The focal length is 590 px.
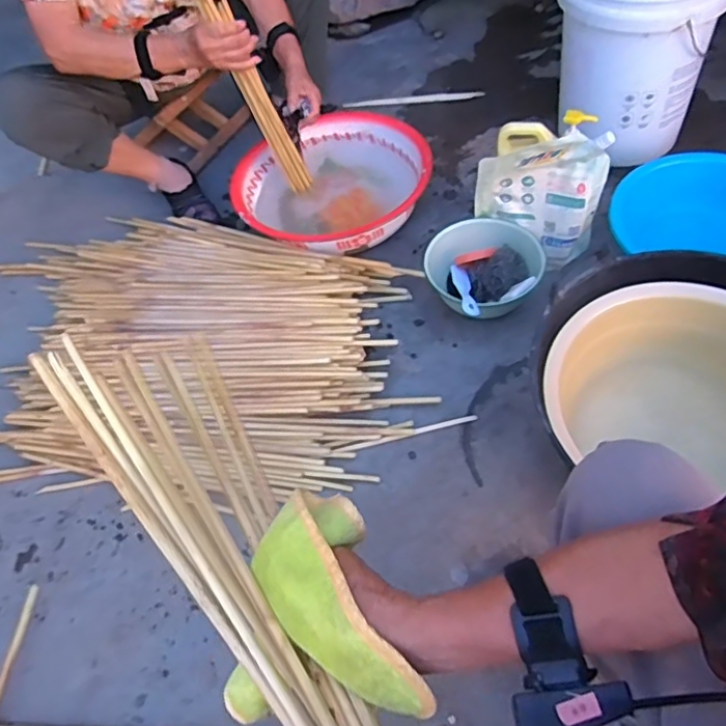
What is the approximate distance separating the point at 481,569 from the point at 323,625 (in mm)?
444

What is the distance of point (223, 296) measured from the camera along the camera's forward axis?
1042mm

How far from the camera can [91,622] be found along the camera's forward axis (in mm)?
860

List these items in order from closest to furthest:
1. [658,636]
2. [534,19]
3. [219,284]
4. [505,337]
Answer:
[658,636], [505,337], [219,284], [534,19]

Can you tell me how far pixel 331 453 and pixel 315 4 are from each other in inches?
35.74

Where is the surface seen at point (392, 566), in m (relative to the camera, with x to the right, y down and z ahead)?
(0.042, 0.261, 0.790)

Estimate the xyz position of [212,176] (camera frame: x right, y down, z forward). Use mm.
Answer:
(-344, -434, 1371)

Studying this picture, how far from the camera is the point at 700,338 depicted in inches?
30.78

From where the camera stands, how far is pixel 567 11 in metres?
0.97

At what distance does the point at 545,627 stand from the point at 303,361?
63.3 centimetres

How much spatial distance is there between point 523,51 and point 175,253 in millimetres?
959

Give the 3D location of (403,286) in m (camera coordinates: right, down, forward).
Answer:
(0.076, -0.140, 1.056)

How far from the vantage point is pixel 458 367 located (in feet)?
3.17

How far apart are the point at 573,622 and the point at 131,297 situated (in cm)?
94.0

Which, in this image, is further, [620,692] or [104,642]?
[104,642]

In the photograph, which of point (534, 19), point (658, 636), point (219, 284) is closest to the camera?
point (658, 636)

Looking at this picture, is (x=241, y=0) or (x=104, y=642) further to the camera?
(x=241, y=0)

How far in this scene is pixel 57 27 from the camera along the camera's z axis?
877 mm

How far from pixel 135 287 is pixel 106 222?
0.887ft

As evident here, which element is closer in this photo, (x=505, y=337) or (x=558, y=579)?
(x=558, y=579)

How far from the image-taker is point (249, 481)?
495mm

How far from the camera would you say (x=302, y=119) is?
1.04 metres

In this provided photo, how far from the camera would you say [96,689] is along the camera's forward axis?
0.80 metres
